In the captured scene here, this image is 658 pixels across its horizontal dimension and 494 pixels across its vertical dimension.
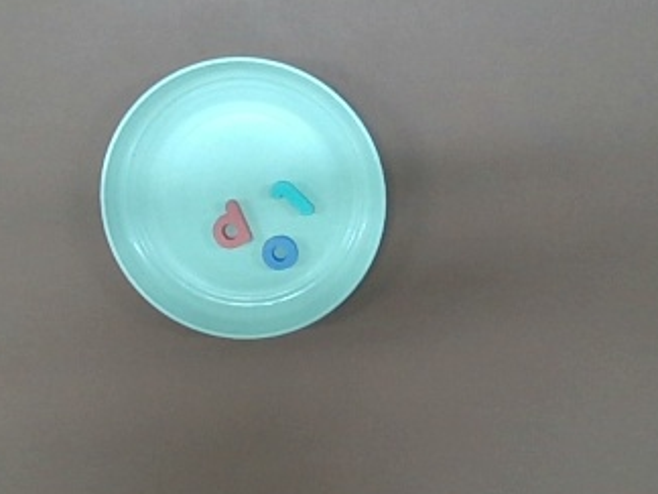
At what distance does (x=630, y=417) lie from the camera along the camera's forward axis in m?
0.61

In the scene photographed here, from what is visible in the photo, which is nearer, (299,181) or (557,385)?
(299,181)

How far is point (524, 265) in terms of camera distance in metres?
0.58

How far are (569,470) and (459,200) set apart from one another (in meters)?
0.23

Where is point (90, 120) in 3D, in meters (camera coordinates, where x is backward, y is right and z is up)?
(-0.548, -0.170, 0.090)

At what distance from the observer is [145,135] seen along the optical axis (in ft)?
1.76

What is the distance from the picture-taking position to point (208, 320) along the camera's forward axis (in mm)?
563

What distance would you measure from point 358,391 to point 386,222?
0.13m

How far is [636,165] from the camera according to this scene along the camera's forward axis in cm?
56.3

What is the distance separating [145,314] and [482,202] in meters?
0.26

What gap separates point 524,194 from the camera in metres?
0.57

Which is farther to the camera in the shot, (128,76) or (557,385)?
(557,385)

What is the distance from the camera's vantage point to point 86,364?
59.1 centimetres

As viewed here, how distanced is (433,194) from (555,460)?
0.23 metres

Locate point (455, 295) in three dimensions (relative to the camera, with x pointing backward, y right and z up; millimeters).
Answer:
(-583, 92, -35)

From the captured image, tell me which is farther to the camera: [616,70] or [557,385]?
[557,385]

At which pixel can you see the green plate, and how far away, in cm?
(149,173), 54.8 cm

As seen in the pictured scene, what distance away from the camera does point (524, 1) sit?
535 millimetres
